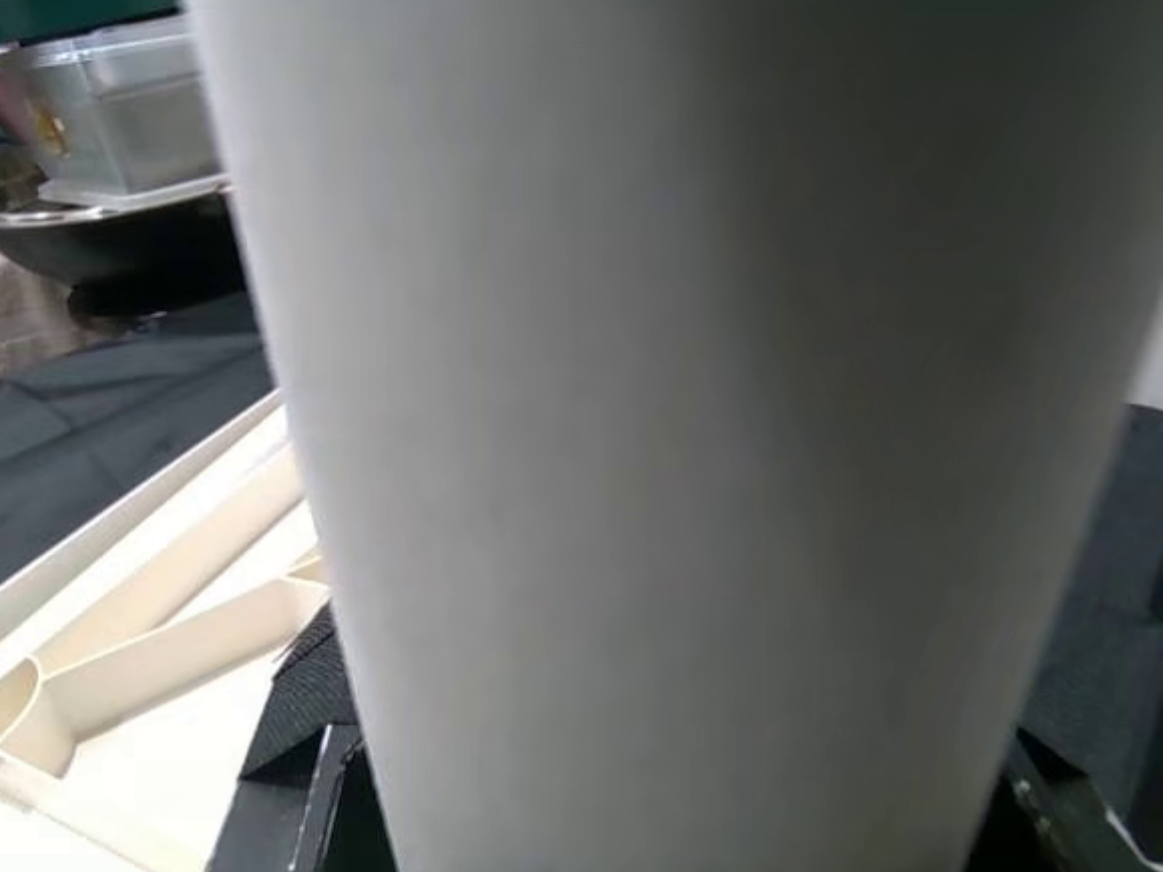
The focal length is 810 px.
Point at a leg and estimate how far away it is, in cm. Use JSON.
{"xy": [683, 416], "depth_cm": 4.2}
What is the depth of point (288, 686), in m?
0.071
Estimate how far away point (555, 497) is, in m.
0.045
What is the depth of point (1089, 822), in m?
0.062
